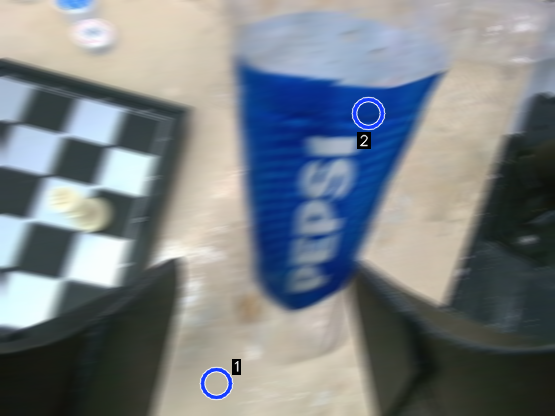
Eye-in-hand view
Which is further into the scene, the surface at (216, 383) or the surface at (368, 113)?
the surface at (216, 383)
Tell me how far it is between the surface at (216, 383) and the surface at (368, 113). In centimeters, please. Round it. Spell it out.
twenty-five centimetres
